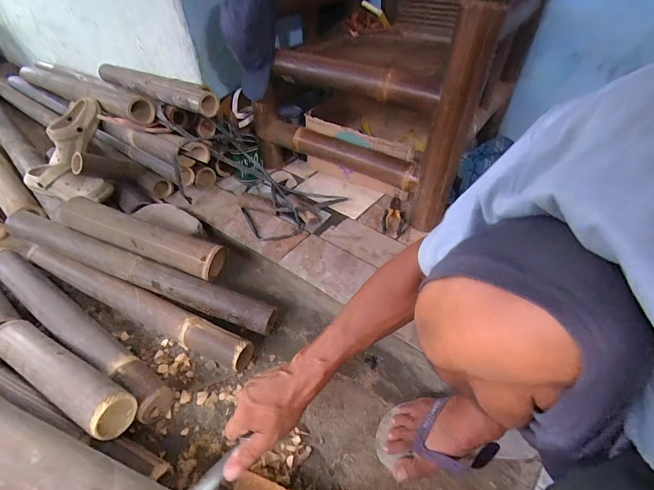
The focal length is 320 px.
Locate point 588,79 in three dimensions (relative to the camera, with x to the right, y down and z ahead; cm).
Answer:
(72.0, -45.7, 88.4)

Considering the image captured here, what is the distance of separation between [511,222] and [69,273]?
85.4 cm

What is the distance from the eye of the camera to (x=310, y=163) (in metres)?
0.995

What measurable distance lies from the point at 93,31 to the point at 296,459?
1386 millimetres

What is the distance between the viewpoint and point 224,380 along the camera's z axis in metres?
0.600

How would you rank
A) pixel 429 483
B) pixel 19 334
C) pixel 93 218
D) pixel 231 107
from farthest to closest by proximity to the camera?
pixel 231 107 > pixel 93 218 > pixel 19 334 > pixel 429 483

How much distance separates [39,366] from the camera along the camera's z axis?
20.89 inches

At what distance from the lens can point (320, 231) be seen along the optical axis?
0.825 metres

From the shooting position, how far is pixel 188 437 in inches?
20.96

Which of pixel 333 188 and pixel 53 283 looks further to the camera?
pixel 333 188

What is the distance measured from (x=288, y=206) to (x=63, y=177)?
22.29 inches

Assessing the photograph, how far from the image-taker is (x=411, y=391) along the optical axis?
1.900 feet

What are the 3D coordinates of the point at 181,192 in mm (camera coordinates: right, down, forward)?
(-395, -143, 876)

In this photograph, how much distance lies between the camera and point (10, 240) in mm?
827

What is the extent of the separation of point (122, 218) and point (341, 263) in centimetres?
49.3

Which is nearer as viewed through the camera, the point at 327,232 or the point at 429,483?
the point at 429,483

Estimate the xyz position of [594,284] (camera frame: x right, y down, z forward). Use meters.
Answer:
(0.133, 0.020, 0.160)

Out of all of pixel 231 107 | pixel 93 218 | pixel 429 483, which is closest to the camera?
pixel 429 483

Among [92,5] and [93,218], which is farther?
[92,5]

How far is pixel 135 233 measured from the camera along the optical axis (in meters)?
0.689

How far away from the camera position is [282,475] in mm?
498

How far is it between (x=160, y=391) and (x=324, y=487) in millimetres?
305

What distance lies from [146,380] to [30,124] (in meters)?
1.329
